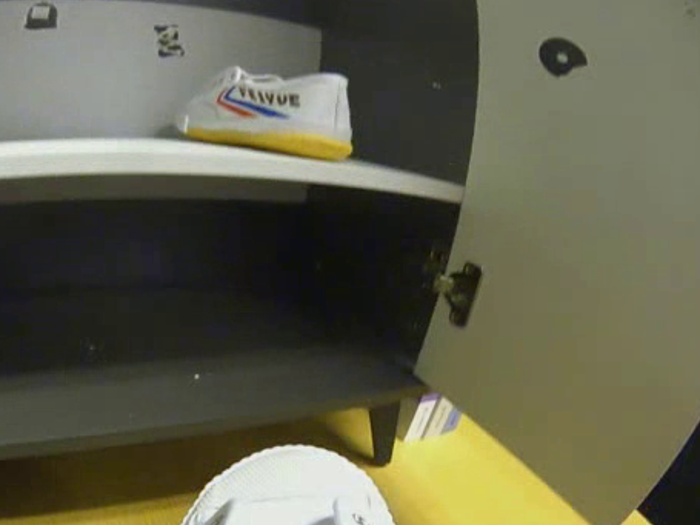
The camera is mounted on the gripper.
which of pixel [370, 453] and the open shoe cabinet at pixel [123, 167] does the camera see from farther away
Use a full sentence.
From the camera's viewpoint, the farther of pixel [370, 453] and the open shoe cabinet at pixel [123, 167] is pixel [370, 453].
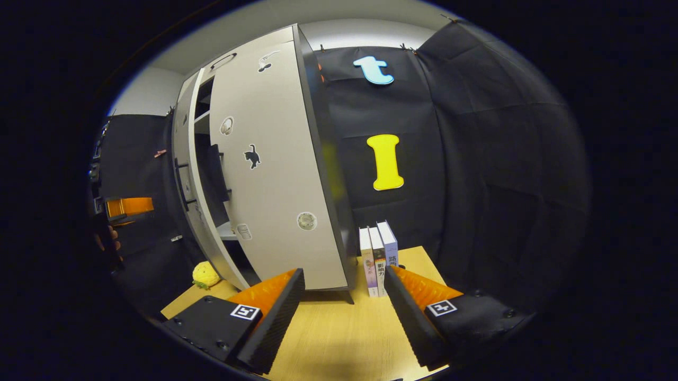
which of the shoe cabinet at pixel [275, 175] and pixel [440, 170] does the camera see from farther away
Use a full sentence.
From the camera's viewpoint, the farther of the shoe cabinet at pixel [275, 175] and pixel [440, 170] is pixel [440, 170].
